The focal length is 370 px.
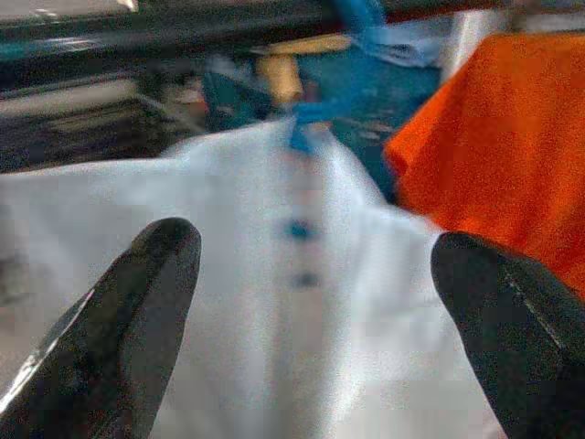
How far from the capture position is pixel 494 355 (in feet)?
0.244

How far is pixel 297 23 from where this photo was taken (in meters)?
0.150

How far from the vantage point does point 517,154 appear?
351 millimetres

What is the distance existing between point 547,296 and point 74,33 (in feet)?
0.435

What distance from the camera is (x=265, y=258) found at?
259 mm

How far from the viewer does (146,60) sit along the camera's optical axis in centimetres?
11.8

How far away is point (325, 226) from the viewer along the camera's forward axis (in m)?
0.242

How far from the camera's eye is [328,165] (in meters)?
0.220

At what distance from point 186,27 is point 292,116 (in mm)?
92

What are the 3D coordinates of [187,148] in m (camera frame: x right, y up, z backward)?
(-0.064, 0.041, -0.217)

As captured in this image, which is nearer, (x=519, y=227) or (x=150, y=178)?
(x=150, y=178)

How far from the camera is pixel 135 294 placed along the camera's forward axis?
0.214 ft

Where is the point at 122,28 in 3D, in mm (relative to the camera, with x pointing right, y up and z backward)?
(-53, 58, -112)

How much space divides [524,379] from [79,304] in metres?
0.080

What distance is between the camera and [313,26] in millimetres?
156

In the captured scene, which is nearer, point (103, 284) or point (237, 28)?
point (103, 284)

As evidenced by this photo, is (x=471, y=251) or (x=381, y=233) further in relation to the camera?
(x=381, y=233)

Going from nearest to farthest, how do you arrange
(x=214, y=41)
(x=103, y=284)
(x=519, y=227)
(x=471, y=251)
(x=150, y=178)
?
(x=103, y=284) → (x=471, y=251) → (x=214, y=41) → (x=150, y=178) → (x=519, y=227)

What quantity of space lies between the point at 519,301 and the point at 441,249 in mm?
36

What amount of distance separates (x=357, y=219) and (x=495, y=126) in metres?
0.226

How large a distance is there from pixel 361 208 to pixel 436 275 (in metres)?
0.133

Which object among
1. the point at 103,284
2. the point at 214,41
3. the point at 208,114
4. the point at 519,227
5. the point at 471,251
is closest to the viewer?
the point at 103,284

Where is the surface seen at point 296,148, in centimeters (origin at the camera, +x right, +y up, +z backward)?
(0.0, 4.1, -21.7)
